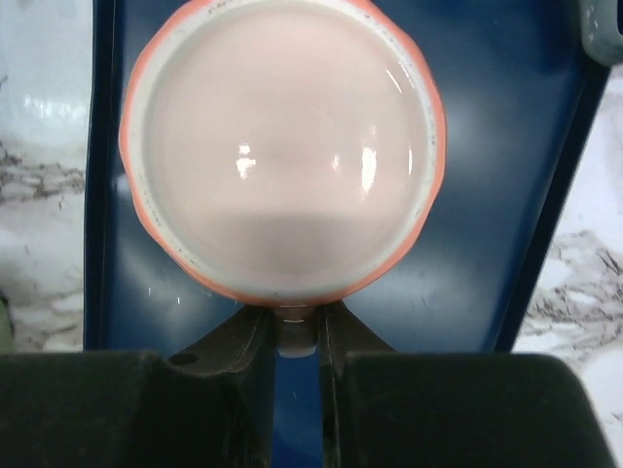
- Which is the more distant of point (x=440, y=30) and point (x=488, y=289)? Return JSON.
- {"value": "point (x=488, y=289)"}
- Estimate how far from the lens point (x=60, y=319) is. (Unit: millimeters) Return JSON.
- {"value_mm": 194}
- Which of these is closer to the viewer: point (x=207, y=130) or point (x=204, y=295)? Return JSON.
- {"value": "point (x=207, y=130)"}
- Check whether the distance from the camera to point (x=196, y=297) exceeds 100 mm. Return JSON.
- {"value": true}
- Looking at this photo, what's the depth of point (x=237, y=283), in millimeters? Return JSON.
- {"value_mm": 94}
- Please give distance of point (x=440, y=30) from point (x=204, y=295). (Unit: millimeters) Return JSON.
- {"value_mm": 165}
